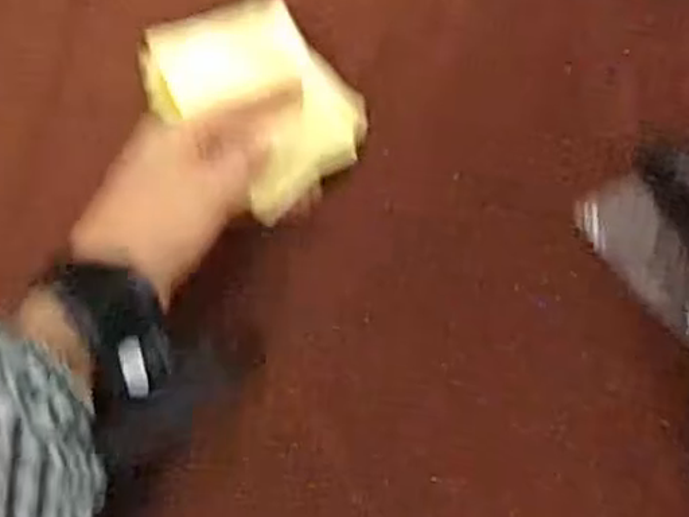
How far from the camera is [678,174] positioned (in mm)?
517

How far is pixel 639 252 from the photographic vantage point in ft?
1.616

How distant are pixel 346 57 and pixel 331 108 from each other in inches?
2.81

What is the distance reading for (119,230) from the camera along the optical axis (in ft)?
1.285

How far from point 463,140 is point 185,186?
18.1 centimetres

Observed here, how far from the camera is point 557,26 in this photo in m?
0.558

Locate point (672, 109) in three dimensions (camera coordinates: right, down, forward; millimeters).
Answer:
(178, -81, 527)

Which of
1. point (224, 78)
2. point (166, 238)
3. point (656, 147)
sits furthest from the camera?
point (656, 147)

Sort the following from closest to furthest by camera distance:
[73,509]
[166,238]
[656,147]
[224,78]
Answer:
[73,509], [166,238], [224,78], [656,147]

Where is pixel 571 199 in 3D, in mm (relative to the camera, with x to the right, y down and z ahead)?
(117, -30, 497)

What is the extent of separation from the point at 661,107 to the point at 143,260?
0.994 ft

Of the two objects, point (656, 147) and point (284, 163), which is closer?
point (284, 163)

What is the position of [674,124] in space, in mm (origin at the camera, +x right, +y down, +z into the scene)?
(178, -72, 522)

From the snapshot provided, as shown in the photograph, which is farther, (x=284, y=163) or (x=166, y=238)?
(x=284, y=163)

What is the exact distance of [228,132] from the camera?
1.472 ft

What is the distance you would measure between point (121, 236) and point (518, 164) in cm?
22.5

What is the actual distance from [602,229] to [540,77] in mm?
104

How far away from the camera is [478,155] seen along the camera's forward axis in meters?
0.519

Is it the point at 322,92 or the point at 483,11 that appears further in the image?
the point at 483,11

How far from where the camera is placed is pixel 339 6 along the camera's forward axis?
56.1cm

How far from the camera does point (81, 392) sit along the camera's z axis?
37.2 centimetres

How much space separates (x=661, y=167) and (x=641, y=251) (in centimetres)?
5.5

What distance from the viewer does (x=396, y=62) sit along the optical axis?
544 mm
